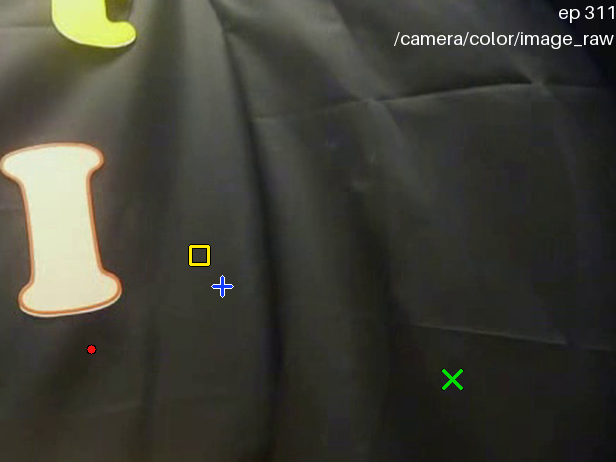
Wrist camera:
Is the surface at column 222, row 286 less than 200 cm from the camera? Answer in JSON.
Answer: {"result": true}
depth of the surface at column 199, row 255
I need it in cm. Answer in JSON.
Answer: {"result_cm": 76.5}
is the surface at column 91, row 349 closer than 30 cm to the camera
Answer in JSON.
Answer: {"result": false}
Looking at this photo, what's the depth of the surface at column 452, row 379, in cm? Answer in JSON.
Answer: {"result_cm": 68.2}
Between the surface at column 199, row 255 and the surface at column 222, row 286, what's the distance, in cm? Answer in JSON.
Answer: {"result_cm": 7.4}
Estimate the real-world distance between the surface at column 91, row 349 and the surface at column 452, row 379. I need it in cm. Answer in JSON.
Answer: {"result_cm": 58.7}
